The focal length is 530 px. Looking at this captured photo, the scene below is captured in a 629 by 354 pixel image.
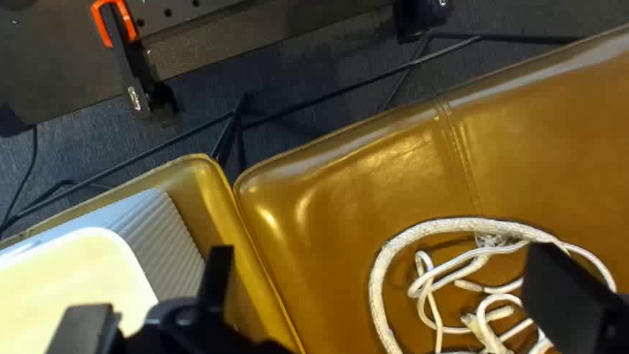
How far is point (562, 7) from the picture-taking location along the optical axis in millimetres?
1275

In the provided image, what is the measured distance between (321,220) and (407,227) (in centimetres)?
8.9

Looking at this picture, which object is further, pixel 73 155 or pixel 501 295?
pixel 73 155

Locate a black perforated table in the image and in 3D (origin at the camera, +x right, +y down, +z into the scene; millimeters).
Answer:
(42, 63), at (-250, -104, 482)

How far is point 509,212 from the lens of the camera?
55.0 centimetres

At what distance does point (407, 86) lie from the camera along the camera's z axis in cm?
128.1

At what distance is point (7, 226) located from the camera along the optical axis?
4.129 ft

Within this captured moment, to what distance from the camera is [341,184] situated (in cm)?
53.4

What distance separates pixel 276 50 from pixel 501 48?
20.61 inches

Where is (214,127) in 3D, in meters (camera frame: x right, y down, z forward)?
(-0.240, -0.119, 1.270)

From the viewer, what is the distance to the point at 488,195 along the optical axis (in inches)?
21.51

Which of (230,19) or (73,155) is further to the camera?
(73,155)

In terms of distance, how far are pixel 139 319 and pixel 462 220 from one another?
0.34 metres

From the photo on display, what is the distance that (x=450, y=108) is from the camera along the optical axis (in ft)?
1.79

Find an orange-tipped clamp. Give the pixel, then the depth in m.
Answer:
(114, 19), 0.460 m

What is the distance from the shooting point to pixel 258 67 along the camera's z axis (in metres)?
1.26

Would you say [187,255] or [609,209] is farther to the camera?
[609,209]

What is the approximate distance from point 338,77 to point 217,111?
29.7 centimetres

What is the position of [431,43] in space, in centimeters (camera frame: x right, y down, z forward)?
(26.9, -30.9, 127.3)
